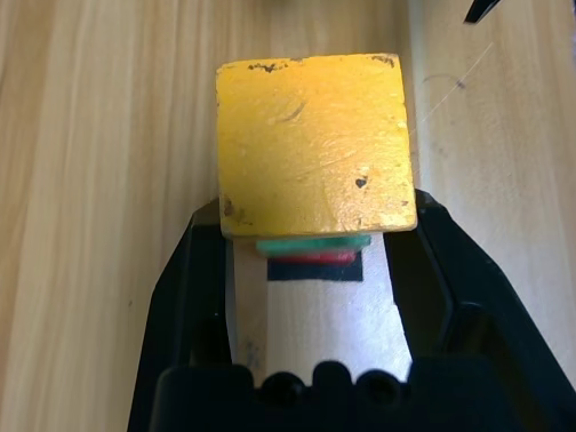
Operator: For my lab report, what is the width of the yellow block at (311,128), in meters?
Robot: A grasp on the yellow block at (311,128) requires a jaw opening of about 0.040 m.
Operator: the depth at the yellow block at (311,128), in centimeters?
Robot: From where the picture was taken, the yellow block at (311,128) is about 9.5 cm away.
